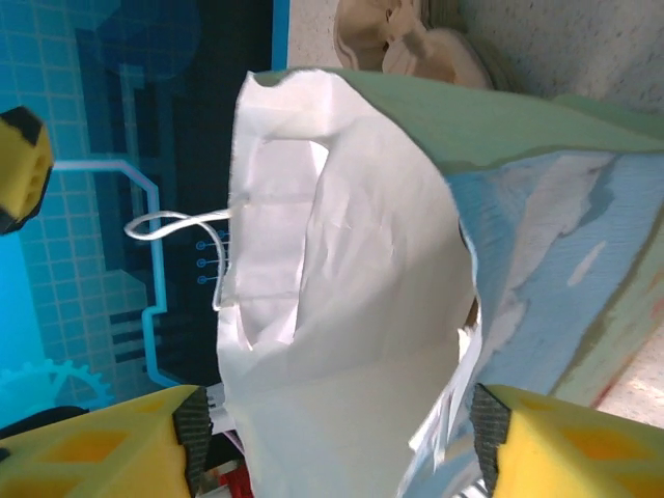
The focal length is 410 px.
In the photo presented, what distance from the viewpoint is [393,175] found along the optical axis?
0.793 ft

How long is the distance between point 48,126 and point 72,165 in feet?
0.204

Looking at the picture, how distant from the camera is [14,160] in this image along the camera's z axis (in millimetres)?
232

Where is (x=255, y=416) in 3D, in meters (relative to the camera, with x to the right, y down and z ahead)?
(-0.049, 0.103, 0.254)

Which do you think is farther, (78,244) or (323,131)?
(78,244)

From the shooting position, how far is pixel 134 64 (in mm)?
619

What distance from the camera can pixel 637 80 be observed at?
271 mm

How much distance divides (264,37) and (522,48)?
1.675 ft

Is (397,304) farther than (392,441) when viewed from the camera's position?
Yes

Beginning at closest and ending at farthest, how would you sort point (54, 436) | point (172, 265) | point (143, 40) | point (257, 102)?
point (54, 436), point (257, 102), point (143, 40), point (172, 265)

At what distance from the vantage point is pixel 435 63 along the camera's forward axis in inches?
12.94

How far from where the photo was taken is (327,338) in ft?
0.925

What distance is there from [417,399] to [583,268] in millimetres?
181

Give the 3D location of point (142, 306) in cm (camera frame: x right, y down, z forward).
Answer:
(-36.1, 10.1, 76.4)

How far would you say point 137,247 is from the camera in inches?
28.38

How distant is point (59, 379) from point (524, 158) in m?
0.869

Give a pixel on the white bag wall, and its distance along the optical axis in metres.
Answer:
(343, 311), 0.280 metres

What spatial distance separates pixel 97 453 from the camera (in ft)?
0.238
